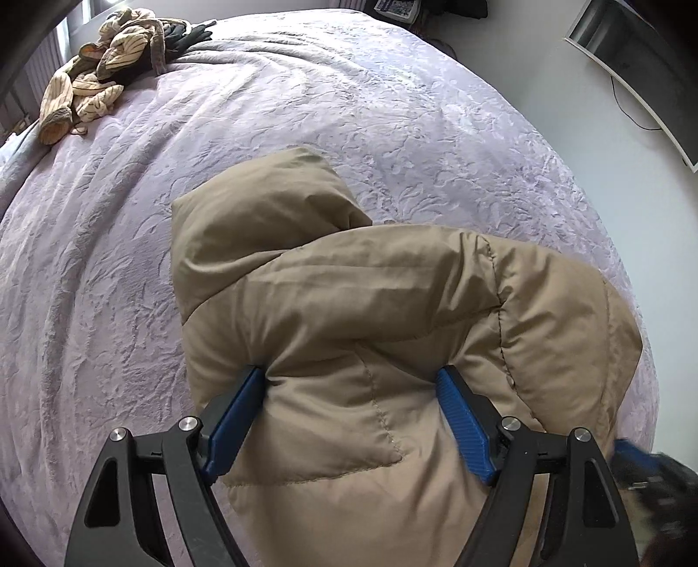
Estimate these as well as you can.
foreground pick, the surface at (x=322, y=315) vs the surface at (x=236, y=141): the surface at (x=322, y=315)
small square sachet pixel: not in frame
